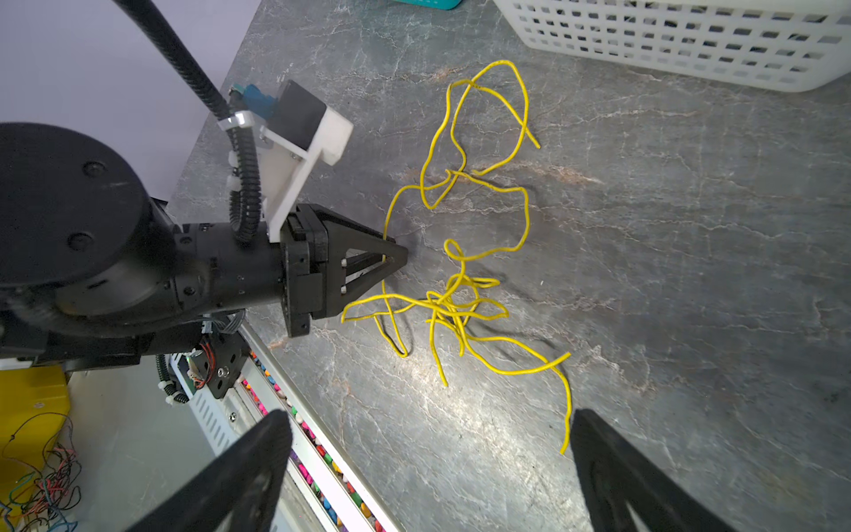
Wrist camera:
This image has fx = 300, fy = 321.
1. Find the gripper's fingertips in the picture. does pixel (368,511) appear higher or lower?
lower
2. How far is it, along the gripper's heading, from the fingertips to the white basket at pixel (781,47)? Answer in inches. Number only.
4.3
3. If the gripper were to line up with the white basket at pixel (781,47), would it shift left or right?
right
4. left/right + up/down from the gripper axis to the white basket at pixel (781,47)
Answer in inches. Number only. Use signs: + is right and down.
[6.9, -4.2]
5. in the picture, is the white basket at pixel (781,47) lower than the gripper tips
no
